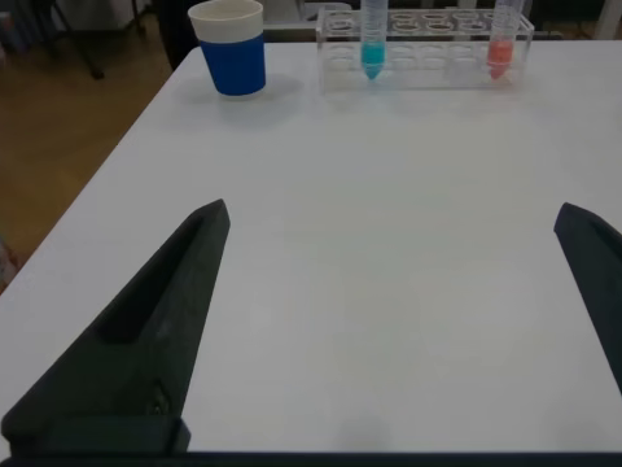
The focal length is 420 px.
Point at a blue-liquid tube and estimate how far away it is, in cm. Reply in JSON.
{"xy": [371, 34], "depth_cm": 46.2}
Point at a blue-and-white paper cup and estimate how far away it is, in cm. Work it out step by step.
Location: (230, 34)
Edges: (202, 49), (263, 46)
Apparent size = sqrt((263 - 202)**2 + (49 - 46)**2) = 61 px
True size ~ 6.4 cm
Depth = focal length * true size / apparent size = 420 * 6.4 / 61 = 44.1 cm
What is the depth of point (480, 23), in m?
0.50
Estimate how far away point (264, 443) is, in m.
0.21
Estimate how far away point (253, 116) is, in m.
0.45
